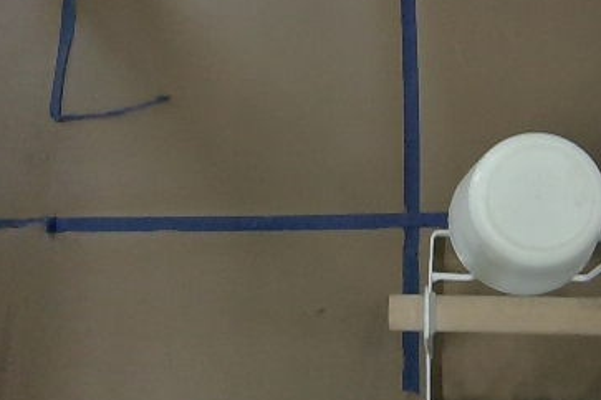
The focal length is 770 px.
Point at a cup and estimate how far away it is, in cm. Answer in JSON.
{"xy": [527, 214], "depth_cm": 34.7}
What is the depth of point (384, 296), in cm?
46.4
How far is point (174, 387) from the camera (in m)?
0.46
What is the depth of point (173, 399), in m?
0.46
